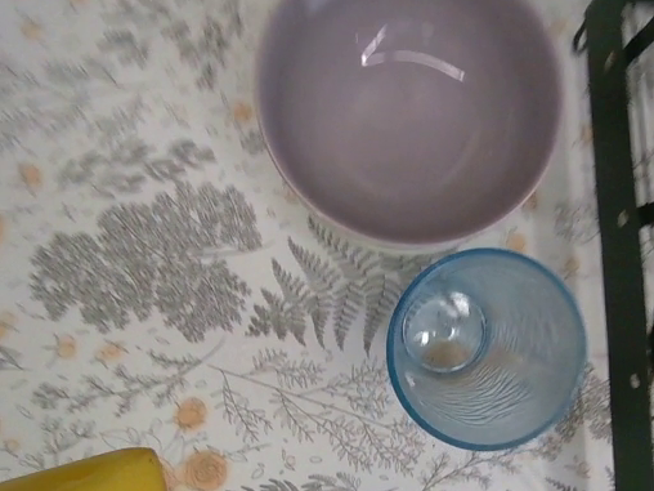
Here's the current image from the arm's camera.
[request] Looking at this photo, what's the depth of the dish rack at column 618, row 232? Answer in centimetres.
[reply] 30.0 centimetres from the camera.
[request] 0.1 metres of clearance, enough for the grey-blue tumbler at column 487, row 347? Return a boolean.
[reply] true
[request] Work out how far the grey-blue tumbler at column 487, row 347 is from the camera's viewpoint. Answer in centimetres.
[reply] The grey-blue tumbler at column 487, row 347 sits about 33.7 centimetres away.
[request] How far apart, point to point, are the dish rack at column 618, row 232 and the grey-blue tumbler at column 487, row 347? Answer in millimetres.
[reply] 110 millimetres
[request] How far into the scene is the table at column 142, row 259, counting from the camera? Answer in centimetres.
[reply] Roughly 33.5 centimetres from the viewpoint.
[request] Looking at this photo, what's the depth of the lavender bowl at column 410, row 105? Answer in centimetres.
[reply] The depth is 31.3 centimetres.
